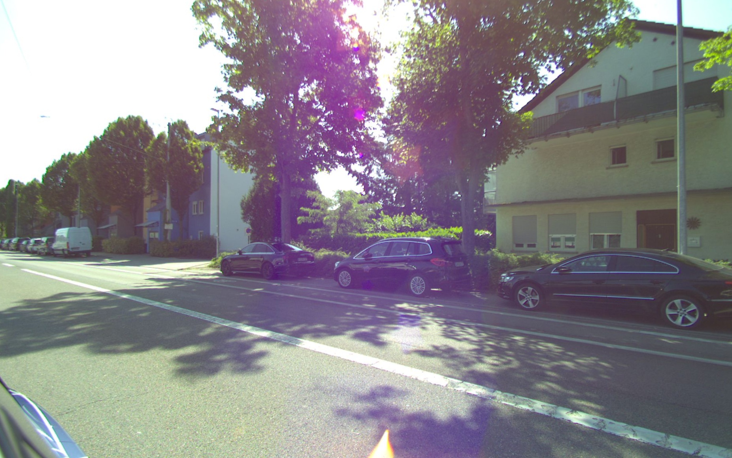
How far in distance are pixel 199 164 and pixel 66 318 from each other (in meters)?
28.2

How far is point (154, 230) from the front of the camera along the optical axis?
118ft

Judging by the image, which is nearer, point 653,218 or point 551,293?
point 551,293

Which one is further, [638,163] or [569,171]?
[569,171]

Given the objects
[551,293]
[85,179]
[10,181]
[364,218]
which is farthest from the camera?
[10,181]

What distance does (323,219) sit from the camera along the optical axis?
23.4m

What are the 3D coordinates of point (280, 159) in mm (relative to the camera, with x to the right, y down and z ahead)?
(-4254, -3333, 19526)

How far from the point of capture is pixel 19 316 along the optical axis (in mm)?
7256

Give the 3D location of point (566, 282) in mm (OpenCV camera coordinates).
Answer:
(4229, 1095, 8366)

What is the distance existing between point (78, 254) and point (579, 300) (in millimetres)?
39832

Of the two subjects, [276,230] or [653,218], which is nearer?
[653,218]

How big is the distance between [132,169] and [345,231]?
2598cm

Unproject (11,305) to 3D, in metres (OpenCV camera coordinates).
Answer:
(-7.78, 1.63, 8.54)

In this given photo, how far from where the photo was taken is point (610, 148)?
55.9ft

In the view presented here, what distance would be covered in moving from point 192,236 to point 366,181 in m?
16.8

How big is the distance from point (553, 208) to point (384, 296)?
11464 mm

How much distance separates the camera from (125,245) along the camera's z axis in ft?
120

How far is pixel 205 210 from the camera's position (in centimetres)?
3484

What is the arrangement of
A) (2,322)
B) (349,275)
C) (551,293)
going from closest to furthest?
(2,322), (551,293), (349,275)

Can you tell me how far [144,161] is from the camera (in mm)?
37855

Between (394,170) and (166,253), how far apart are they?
19.8 meters

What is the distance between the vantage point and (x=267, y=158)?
62.9ft

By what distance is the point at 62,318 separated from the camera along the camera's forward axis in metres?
7.06
